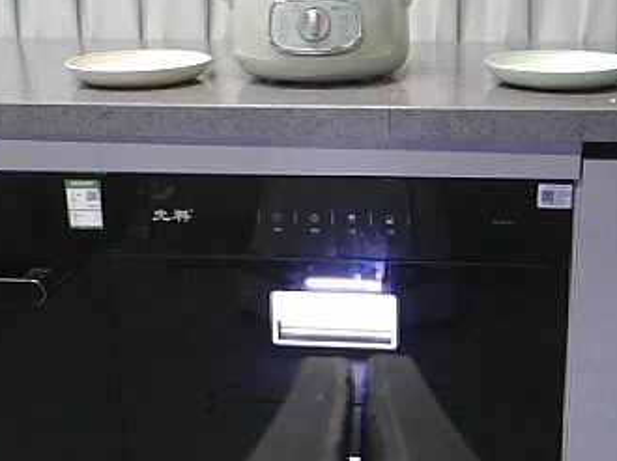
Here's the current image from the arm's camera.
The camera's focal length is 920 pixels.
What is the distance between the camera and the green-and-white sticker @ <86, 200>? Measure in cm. 120.3 cm.
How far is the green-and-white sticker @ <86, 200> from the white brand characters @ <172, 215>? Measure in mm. 112 mm.
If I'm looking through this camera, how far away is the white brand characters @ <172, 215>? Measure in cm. 119.1 cm.
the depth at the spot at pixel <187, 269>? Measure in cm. 121.2 cm.
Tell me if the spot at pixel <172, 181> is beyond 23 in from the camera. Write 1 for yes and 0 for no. 1
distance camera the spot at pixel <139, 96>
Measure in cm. 119.3 cm.
